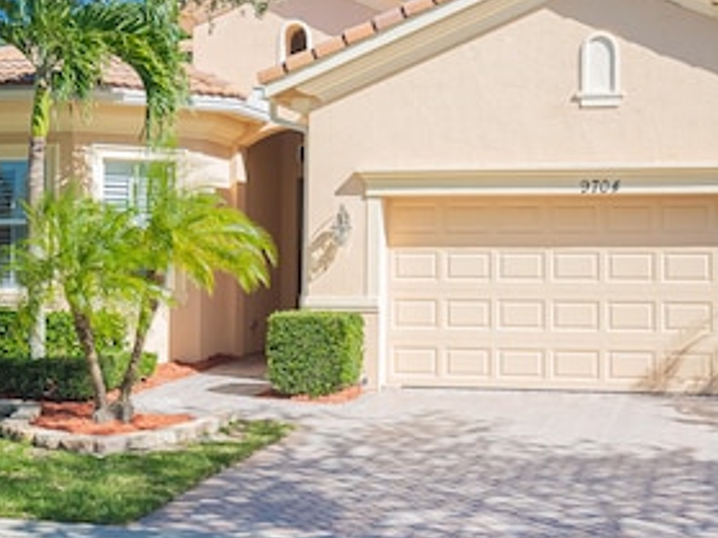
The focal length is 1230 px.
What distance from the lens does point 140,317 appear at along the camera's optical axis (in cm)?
1202

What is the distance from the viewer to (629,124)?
15048 mm

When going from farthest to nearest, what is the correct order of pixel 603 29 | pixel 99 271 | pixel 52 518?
1. pixel 603 29
2. pixel 99 271
3. pixel 52 518

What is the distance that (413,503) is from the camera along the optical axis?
30.8 feet

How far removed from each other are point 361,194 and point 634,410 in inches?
176

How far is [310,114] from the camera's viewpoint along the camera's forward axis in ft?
53.3

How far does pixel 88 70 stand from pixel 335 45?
3.37 m

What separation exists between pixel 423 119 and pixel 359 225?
1589mm

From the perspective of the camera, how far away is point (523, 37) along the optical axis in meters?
15.4

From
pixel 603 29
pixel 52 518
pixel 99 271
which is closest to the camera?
pixel 52 518

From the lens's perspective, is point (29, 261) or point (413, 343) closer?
point (29, 261)

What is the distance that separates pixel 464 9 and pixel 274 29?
18.3 ft

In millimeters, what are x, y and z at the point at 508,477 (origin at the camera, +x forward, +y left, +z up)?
(10313, -1241, -1723)

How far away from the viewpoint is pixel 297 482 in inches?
400

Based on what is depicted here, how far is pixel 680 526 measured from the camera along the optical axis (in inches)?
335

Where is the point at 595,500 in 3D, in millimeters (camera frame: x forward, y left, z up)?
(9382, -1790, -1744)

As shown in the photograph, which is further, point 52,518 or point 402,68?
point 402,68

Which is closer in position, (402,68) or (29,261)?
(29,261)

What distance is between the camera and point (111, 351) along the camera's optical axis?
13564mm

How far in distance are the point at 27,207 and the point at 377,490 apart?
4889 mm

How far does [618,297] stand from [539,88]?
2793 mm

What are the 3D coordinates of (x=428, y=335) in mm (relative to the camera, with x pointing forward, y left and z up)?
(16052, -905, -861)

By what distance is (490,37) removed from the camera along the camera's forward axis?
50.9ft
